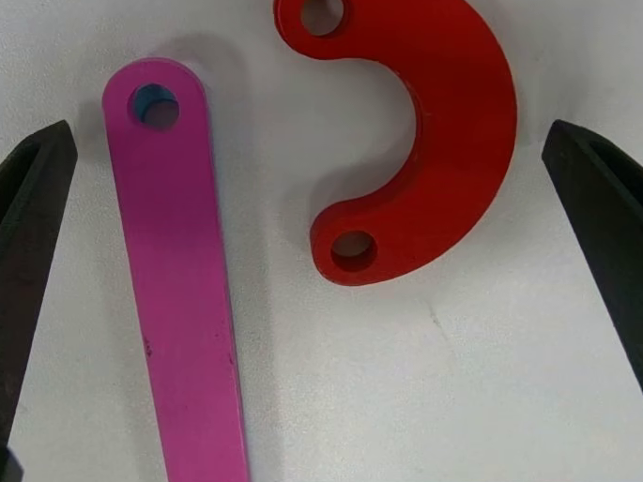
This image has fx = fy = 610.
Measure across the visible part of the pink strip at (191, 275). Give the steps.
Physical size ≈ 2.0 cm
Endpoints: (133, 284), (225, 271)
Apparent size = sqrt((225 - 133)^2 + (284 - 271)^2) = 93 px
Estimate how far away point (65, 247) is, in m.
0.136
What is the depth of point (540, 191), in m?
0.133
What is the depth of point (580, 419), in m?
0.153
